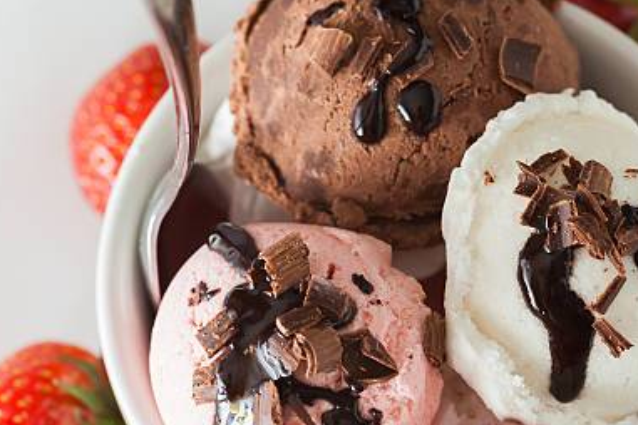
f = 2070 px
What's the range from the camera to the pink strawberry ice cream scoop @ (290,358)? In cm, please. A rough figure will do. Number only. 33
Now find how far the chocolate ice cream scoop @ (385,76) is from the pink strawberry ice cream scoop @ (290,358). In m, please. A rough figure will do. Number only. 0.05
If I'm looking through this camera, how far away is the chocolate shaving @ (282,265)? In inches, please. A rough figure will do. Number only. 13
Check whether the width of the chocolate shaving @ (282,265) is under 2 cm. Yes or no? Yes
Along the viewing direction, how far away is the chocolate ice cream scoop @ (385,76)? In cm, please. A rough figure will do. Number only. 34
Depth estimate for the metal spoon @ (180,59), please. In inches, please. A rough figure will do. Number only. 13
